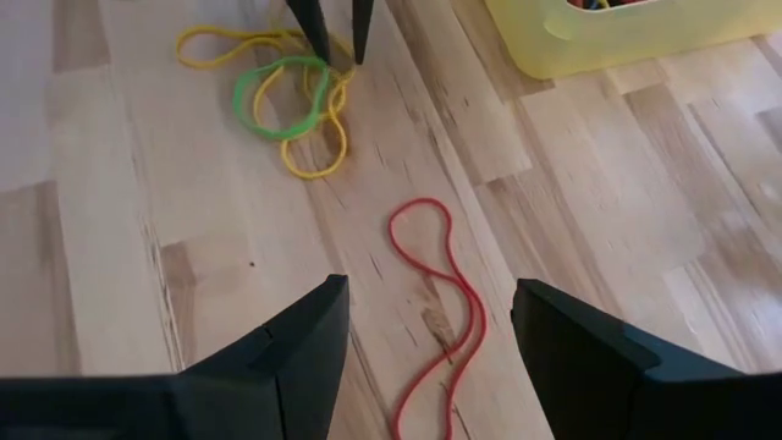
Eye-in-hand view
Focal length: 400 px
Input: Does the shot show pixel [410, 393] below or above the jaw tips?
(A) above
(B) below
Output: B
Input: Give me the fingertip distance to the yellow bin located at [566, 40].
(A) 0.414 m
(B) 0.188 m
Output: B
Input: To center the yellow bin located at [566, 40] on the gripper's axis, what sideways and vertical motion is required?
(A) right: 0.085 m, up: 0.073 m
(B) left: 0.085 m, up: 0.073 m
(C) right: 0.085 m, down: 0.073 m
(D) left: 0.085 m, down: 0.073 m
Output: A
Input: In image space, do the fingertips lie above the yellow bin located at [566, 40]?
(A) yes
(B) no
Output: B
